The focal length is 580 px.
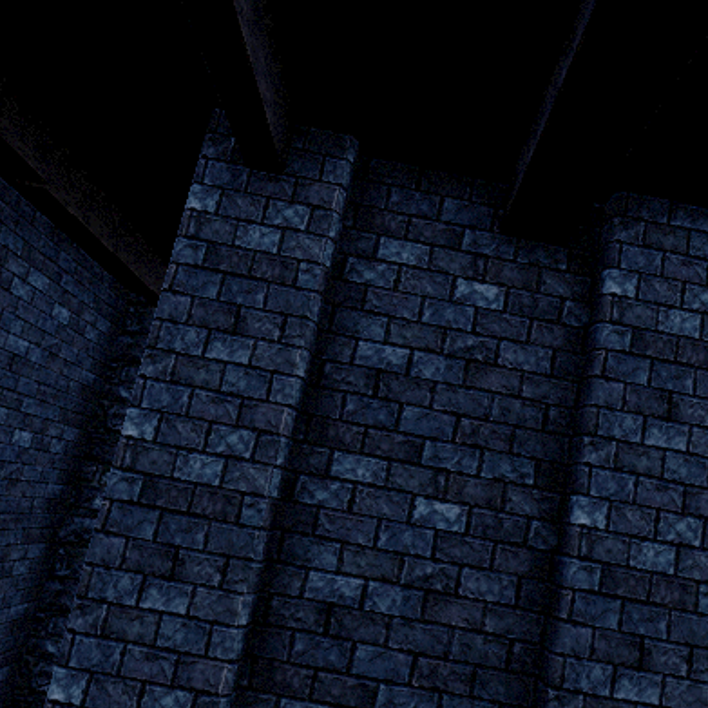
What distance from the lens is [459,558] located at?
11.4ft

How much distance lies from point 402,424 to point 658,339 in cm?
173

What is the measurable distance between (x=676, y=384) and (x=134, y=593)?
11.5ft

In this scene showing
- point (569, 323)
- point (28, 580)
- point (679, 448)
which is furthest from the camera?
point (28, 580)

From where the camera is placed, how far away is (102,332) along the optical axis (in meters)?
8.22

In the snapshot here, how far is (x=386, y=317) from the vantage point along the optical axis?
392cm

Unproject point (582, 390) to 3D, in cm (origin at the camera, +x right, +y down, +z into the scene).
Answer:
(149, 24, 365)

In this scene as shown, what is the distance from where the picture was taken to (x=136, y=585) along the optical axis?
131 inches

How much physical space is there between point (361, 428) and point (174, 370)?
1195mm

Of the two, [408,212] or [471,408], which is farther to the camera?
[408,212]

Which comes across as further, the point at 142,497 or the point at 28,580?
the point at 28,580

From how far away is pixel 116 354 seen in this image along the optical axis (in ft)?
28.1

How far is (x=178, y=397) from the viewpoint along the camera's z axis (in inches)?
143

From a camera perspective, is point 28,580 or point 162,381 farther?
point 28,580

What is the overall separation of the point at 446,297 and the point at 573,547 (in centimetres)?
180

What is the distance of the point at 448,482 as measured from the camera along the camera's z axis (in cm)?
359

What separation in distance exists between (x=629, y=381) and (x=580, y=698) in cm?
192

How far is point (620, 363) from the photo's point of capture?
355cm

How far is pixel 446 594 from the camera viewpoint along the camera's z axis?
3405 millimetres

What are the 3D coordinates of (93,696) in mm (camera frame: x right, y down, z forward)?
(-1436, 1904, 3177)

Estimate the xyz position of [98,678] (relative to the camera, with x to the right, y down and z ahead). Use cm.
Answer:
(-141, 181, 320)

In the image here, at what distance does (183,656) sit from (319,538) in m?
0.99

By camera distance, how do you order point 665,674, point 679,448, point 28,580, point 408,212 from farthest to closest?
point 28,580 > point 408,212 > point 679,448 > point 665,674
